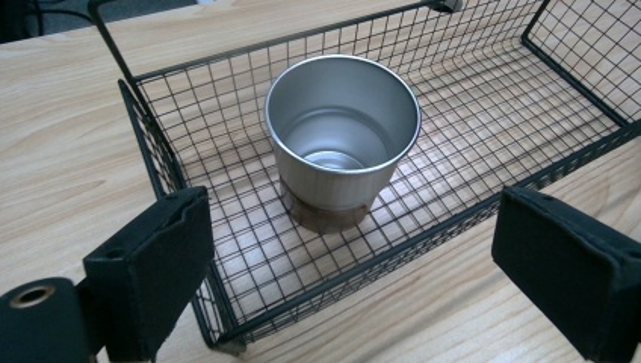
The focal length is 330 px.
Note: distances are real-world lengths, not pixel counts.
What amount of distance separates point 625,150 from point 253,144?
12.26 inches

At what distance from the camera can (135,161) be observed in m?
0.24

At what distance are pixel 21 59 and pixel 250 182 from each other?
23.7cm

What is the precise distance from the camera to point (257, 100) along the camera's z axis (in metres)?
0.28

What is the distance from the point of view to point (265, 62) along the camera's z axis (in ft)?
0.99

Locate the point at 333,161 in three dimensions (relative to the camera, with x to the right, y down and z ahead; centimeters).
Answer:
(0.9, -1.6, 24.6)

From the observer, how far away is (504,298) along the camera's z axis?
208 millimetres

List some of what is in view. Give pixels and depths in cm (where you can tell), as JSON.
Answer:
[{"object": "black wire basket", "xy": [490, 97]}, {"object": "silver metal cup", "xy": [342, 136], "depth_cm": 23.6}]

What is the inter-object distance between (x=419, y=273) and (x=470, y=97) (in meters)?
0.17

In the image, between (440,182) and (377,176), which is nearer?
(377,176)

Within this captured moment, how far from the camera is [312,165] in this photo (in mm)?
146

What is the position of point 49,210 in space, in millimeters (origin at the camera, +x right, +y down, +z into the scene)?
(-181, 19, 216)

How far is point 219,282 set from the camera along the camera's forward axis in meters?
0.20

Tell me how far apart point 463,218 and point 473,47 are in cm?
25.8

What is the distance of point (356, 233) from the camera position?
0.731 ft

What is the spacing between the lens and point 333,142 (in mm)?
243

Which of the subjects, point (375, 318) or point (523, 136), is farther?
point (523, 136)

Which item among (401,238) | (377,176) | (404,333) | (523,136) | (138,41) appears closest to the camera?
(377,176)
